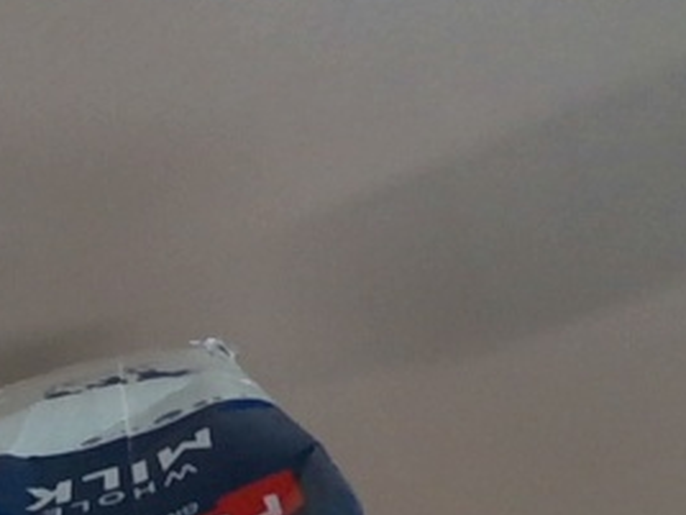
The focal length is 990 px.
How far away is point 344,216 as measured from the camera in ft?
1.48

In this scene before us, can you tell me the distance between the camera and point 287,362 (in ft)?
1.51

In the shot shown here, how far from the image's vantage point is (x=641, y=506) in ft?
1.67

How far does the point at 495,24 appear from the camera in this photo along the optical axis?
0.44 m

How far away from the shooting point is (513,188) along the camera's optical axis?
0.46 m

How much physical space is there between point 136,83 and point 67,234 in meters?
0.07

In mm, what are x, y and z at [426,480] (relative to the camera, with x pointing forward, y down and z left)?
(487, 109, -40)

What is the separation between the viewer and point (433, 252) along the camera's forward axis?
0.46m

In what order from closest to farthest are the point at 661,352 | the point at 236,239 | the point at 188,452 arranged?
the point at 188,452
the point at 236,239
the point at 661,352

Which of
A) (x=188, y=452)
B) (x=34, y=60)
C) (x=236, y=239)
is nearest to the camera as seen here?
(x=188, y=452)

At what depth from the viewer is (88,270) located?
1.434 ft

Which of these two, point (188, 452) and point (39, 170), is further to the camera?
point (39, 170)

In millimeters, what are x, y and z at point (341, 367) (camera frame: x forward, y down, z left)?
(466, 52, 1)

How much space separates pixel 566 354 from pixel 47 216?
249mm

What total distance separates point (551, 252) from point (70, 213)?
21.8cm

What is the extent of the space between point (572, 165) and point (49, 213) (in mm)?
232

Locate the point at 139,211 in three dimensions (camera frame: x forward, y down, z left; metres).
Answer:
(0.435, -0.020, 0.090)

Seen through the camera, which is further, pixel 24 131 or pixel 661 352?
pixel 661 352

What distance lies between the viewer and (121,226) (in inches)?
17.15

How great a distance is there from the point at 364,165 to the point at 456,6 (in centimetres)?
7.5

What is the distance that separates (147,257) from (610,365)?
225 millimetres

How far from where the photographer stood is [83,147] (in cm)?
42.5

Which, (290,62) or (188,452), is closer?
(188,452)
